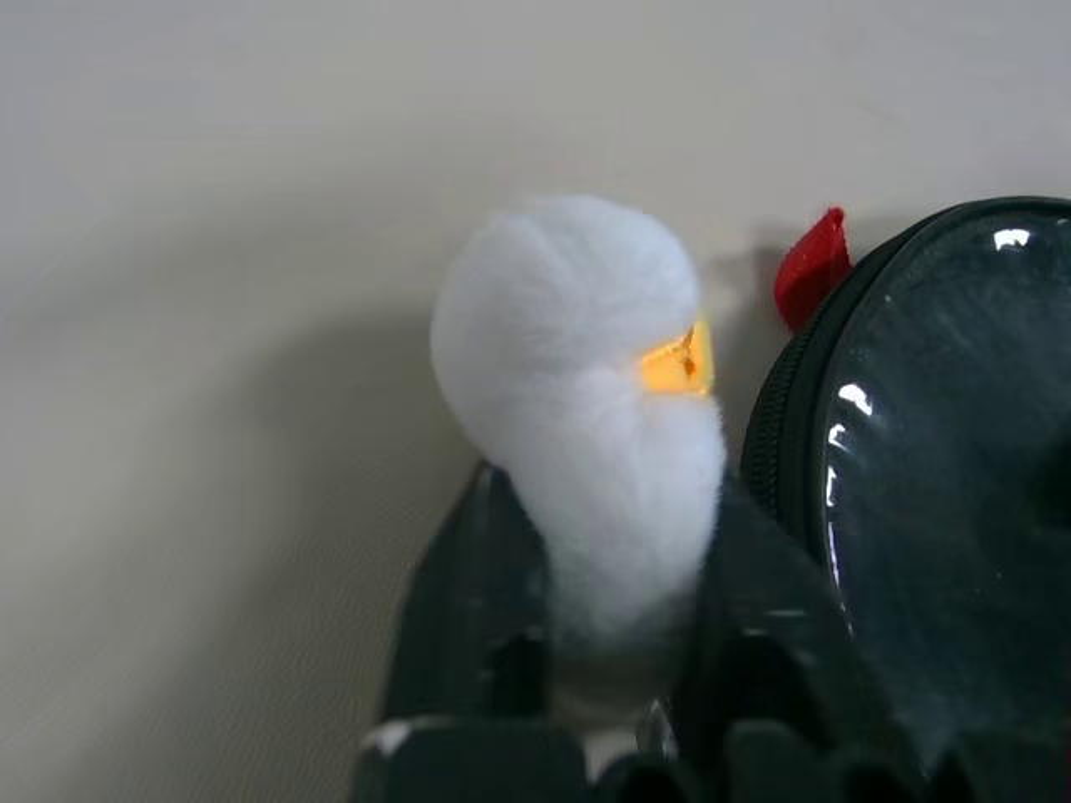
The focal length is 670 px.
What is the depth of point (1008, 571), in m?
0.11
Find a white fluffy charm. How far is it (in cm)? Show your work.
Location: (574, 363)
Opposite edges: (517, 208), (689, 619)
Size in pixels = √((689 - 517)² + (619 - 208)²) = 446 px
True size ≈ 4.7 cm
Depth = focal length · true size / size in pixels = 670 · 4.7 / 446 = 7.1 cm
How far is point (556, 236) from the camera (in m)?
0.07
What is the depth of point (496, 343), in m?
0.07
